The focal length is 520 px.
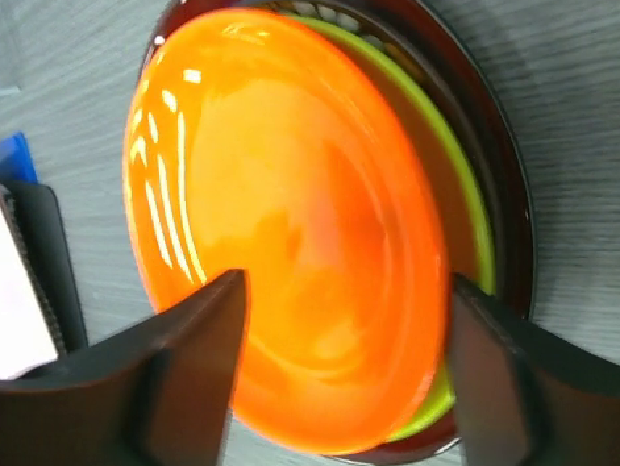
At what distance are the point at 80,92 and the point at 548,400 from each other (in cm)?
32.8

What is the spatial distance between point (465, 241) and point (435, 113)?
0.036 m

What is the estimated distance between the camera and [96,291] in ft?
1.284

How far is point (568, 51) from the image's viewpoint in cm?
13.5

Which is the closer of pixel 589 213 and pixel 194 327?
pixel 194 327

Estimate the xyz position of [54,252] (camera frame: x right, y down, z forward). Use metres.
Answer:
(-0.199, 0.015, 0.419)

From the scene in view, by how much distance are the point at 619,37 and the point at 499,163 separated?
44 mm

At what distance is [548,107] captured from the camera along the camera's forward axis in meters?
0.143

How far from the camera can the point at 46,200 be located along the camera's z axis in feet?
1.323

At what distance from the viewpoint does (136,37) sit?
27.1 centimetres

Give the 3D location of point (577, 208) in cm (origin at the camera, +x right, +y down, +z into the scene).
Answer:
(7.9, -0.7, 14.5)

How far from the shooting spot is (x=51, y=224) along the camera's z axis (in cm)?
40.9

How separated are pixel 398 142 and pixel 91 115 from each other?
0.258 m

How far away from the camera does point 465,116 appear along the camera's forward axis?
0.137m

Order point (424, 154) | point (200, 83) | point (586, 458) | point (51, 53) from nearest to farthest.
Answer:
point (586, 458), point (424, 154), point (200, 83), point (51, 53)

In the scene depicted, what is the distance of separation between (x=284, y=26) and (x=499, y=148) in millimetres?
67

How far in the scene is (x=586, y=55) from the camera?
13.3 centimetres

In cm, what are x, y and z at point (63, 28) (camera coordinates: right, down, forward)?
(-14.8, -12.4, 31.9)

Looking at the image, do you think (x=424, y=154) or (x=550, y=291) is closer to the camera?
(x=424, y=154)

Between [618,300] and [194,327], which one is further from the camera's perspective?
[618,300]

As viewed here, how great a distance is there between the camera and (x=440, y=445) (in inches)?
6.90

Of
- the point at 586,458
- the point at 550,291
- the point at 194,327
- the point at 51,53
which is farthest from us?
the point at 51,53
